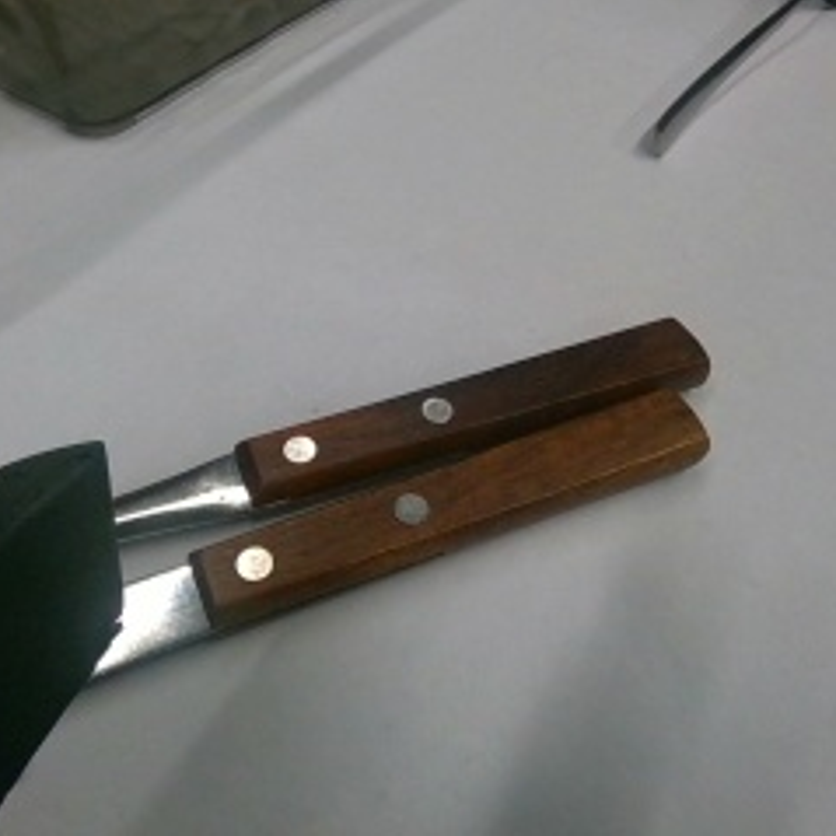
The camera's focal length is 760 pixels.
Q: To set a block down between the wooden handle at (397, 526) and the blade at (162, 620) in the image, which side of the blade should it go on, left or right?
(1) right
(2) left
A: (1) right
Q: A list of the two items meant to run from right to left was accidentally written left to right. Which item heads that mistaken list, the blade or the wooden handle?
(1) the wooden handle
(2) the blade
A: (2) the blade
